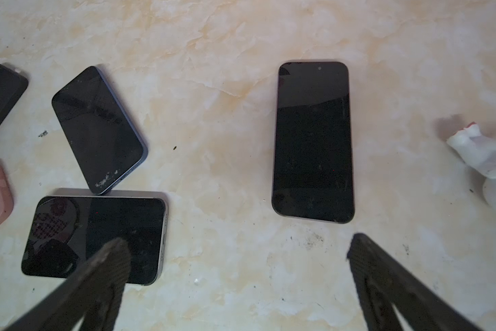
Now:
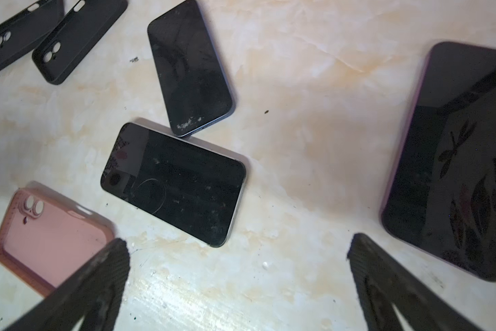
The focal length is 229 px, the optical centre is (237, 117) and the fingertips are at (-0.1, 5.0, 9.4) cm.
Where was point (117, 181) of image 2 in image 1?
[41, 260]
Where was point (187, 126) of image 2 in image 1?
[105, 182]
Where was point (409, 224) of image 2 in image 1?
[289, 202]
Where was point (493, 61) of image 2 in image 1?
[315, 70]
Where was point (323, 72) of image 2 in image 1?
[213, 103]
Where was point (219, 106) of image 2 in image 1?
[132, 155]
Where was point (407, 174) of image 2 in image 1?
[282, 164]
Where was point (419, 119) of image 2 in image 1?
[281, 121]
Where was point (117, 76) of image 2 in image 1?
[27, 154]
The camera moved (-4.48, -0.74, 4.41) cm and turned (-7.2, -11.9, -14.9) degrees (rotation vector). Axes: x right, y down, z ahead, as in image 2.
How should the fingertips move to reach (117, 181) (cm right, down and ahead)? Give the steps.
In image 1: (41, 260)
Lens distortion: small
Without the rotation = (41, 260) rotated by (7.2, 11.9, 14.9) degrees = (99, 168)
Disparity in x = 99 − 117 = -18 px
Pixels from centre = 99 − 237 = -138 px
Depth = (focal length × move right − pixels from centre × move ahead) / disparity = (229 × (-4.48) − (-138) × 4.41) / (-18) = (-1025.92 − (-608.58)) / (-18) = -417.34 / (-18) = 23.2 cm
Right of the camera ≈ -12.2 cm
Down from the camera ≈ 6.1 cm
Offset = (right, down, depth) − fingertips = (-12.2, 6.1, 23.2) − (-0.1, 5.0, 9.4) = (-12.1, 1.1, 13.8) cm
Between the fingers? no
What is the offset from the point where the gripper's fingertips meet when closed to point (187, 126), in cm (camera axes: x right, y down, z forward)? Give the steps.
In image 1: (105, 182)
Lens distortion: small
Without the rotation = (105, 182) rotated by (7.2, 11.9, 14.9) degrees = (157, 121)
Disparity in x = 157 − 187 = -30 px
Pixels from centre = 157 − 237 = -80 px
Depth = (focal length × move right − pixels from centre × move ahead) / disparity = (229 × (-4.48) − (-80) × 4.41) / (-30) = (-1025.92 − (-352.8)) / (-30) = -673.12 / (-30) = 22.4 cm
Right of the camera = (x − centre x) × depth / focal length = (187 − 237) × 22.4 / 229 = -4.9 cm
Down from the camera = (y − centre y) × depth / focal length = (126 − 117) × 22.4 / 229 = 0.9 cm
Offset = (right, down, depth) − fingertips = (-4.9, 0.9, 22.4) − (-0.1, 5.0, 9.4) = (-4.8, -4.1, 13.0) cm
Between the fingers? no
